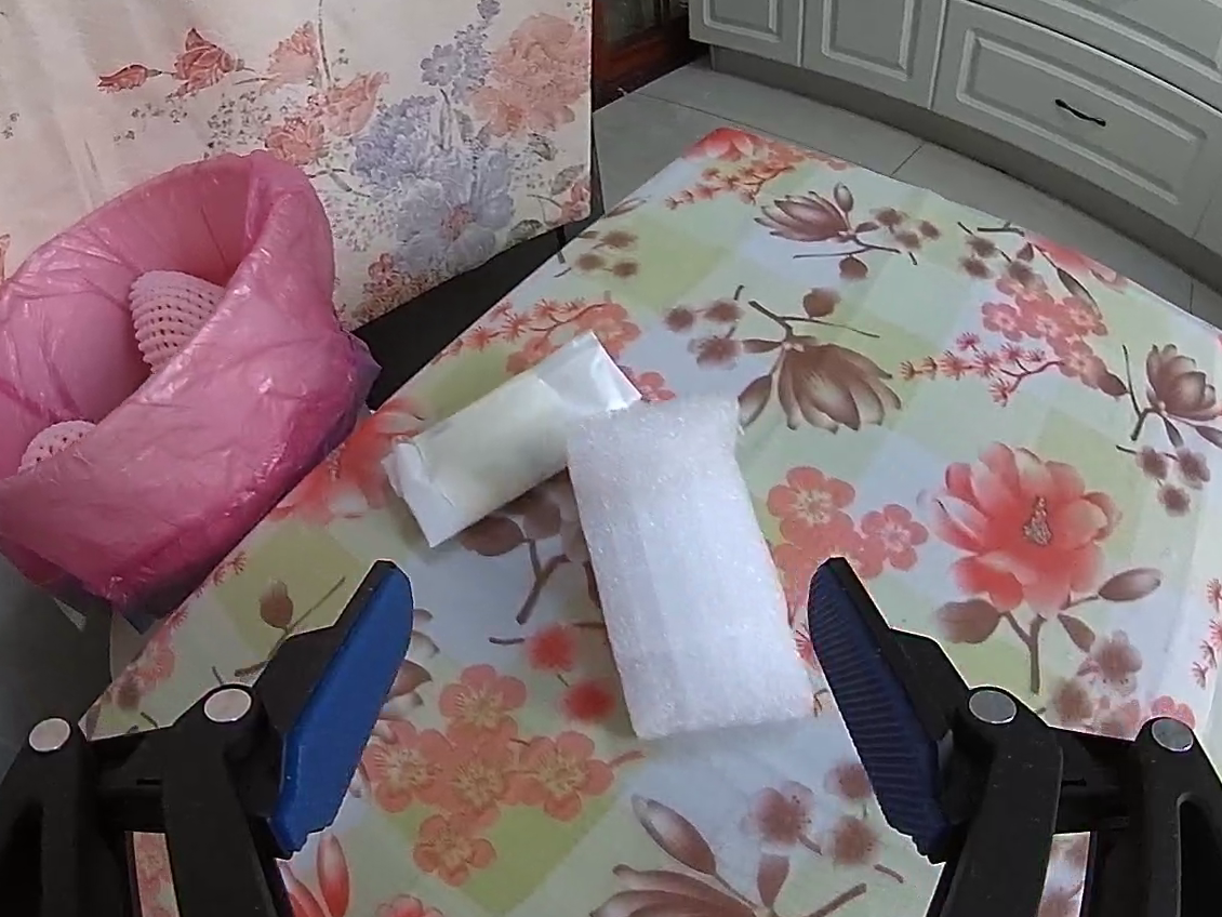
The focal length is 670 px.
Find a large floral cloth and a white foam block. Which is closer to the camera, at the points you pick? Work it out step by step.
Large floral cloth: pixel (1131, 522), depth ~ 20.4 cm
White foam block: pixel (692, 600), depth ~ 17.9 cm
Compare the depths: 17.9 < 20.4
Closer to the camera: white foam block
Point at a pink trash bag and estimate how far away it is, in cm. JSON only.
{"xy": [200, 444], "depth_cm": 22.9}
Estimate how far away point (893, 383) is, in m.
0.26
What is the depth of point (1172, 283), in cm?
111.4
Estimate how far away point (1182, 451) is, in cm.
21.7
